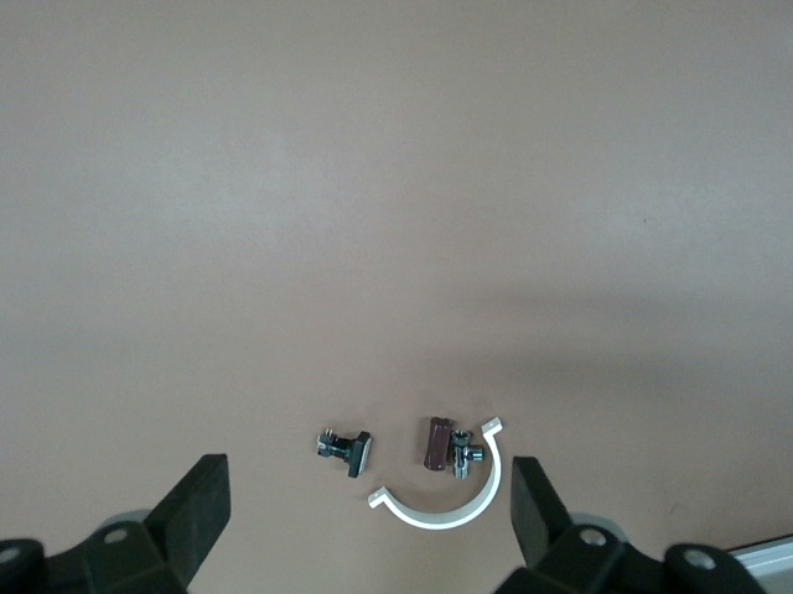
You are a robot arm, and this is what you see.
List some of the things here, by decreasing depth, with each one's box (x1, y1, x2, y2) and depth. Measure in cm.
white curved handle: [368, 417, 503, 530], 61.7 cm
dark brown knob: [424, 417, 453, 471], 59.7 cm

